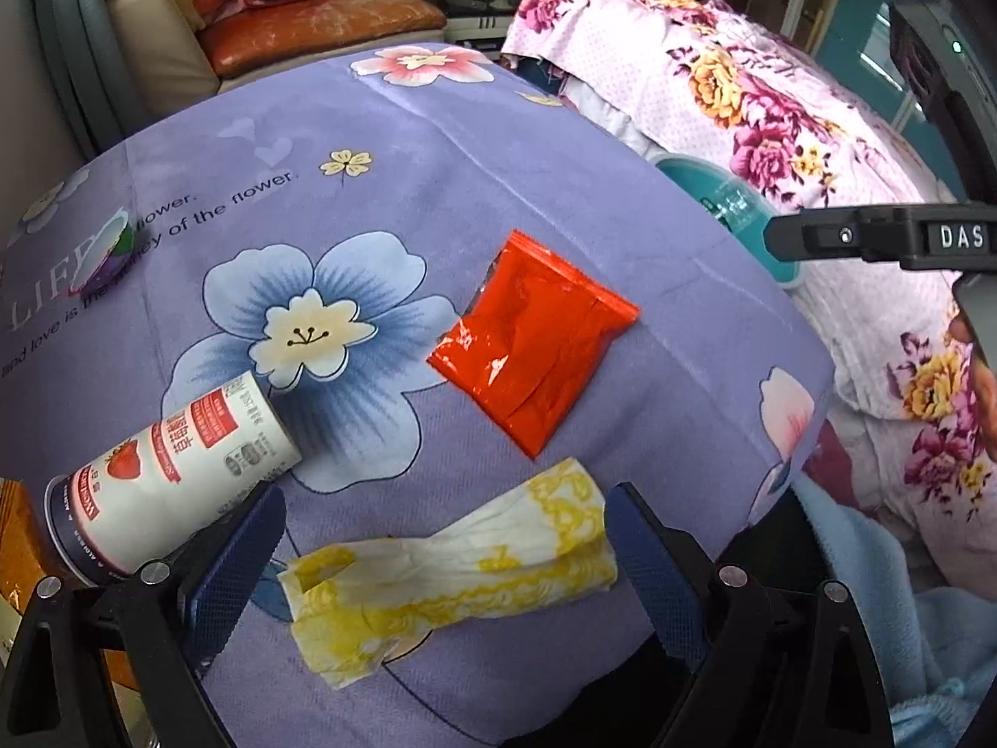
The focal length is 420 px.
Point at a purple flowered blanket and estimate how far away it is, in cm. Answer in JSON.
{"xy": [371, 183], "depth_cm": 27.1}
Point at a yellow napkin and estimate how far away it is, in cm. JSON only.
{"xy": [364, 601], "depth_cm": 13.3}
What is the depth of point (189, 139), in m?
0.306
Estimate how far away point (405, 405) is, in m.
0.194
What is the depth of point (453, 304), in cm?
22.3
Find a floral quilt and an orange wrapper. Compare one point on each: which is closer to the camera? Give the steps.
Floral quilt: at (699, 81), depth ≈ 41.9 cm
Orange wrapper: at (535, 335), depth ≈ 19.2 cm
Comparison: 19.2 < 41.9
Closer: orange wrapper
